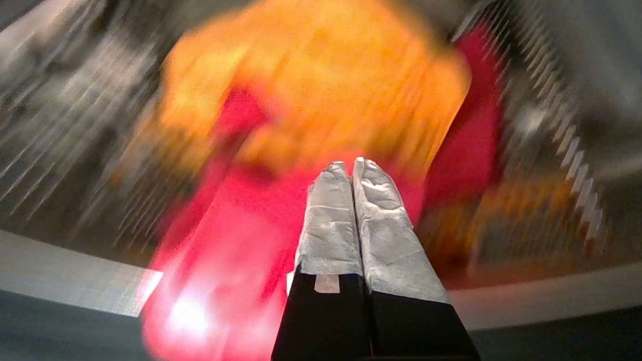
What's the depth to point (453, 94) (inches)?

~11.7 inches

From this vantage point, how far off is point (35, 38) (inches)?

~12.9 inches

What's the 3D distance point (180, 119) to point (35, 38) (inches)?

~5.3 inches

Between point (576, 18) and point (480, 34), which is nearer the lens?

point (576, 18)

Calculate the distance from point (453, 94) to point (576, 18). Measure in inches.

~4.6 inches

